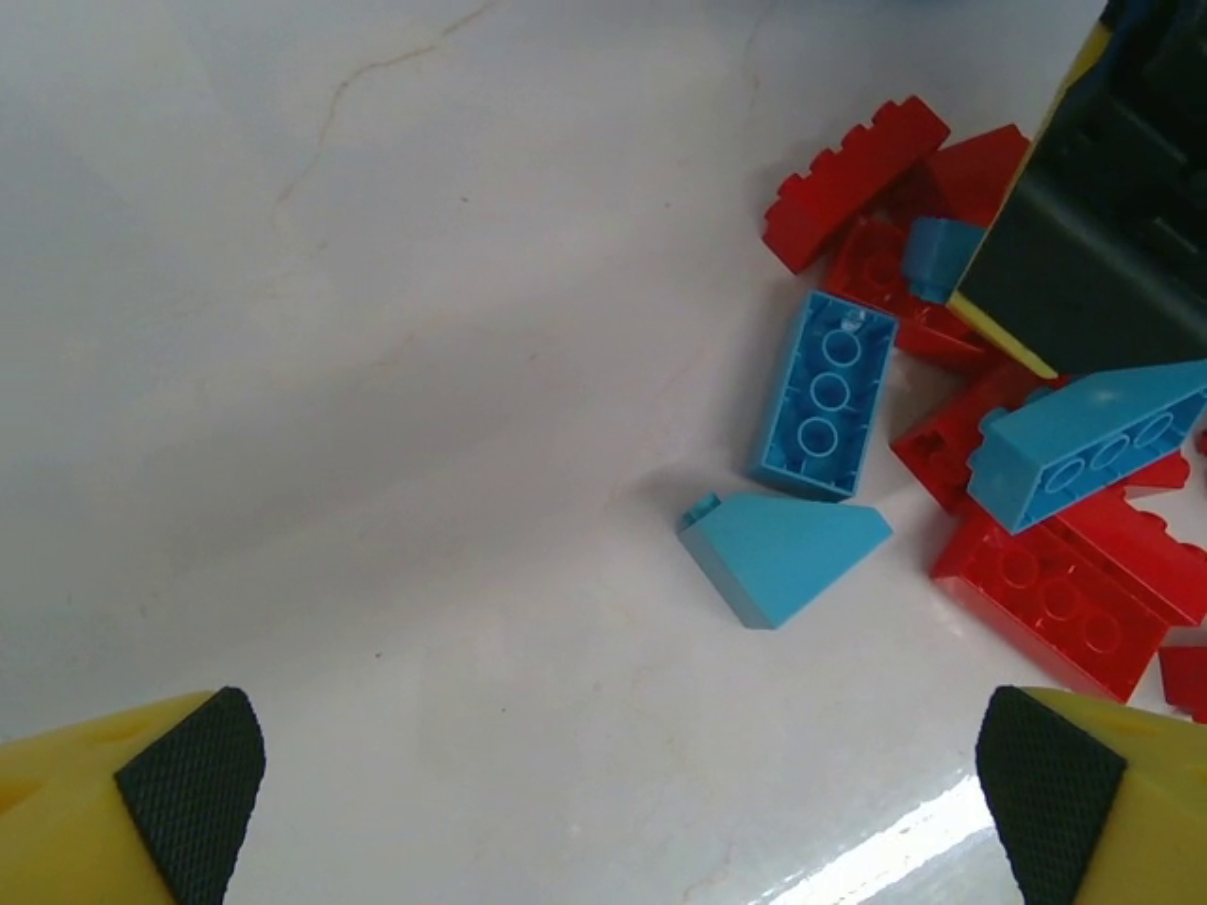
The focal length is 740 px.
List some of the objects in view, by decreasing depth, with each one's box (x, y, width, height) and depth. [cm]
- red toy brick: [764, 96, 187, 177], 24.5 cm
- red toy brick: [890, 360, 153, 153], 24.2 cm
- light blue toy brick: [749, 292, 149, 208], 23.9 cm
- red toy brick: [1120, 451, 70, 45], 23.3 cm
- red toy brick: [932, 511, 235, 192], 22.9 cm
- red toy brick: [1049, 488, 158, 138], 22.6 cm
- blue toy brick: [679, 494, 213, 136], 21.7 cm
- light blue toy brick: [969, 362, 238, 172], 19.5 cm

